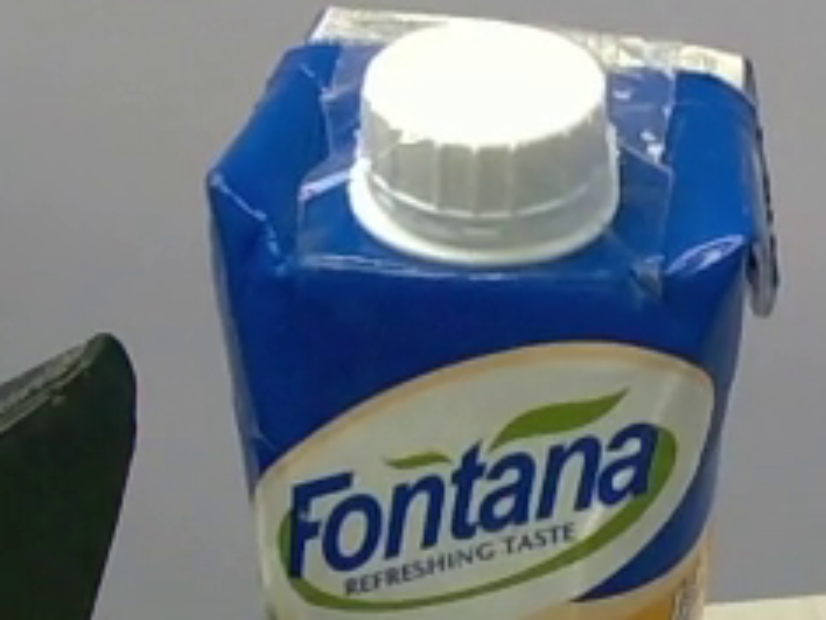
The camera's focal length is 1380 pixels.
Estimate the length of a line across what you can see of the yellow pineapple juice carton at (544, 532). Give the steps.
Actual span ≈ 5.8 cm
Opposite edges: (257, 532), (708, 532)
Span in the image = 708 − 257 = 451 px
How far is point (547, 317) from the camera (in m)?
0.16
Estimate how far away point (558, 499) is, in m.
0.17
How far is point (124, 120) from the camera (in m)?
0.47
